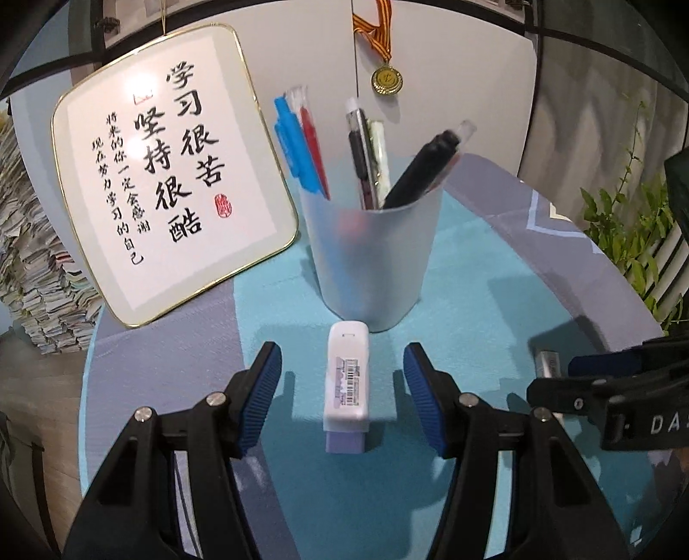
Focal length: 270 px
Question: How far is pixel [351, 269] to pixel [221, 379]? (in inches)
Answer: 4.5 inches

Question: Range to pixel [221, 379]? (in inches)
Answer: 6.0 inches

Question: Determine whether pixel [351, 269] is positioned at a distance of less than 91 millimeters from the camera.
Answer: no

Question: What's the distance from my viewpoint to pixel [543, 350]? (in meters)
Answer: 0.149 meters

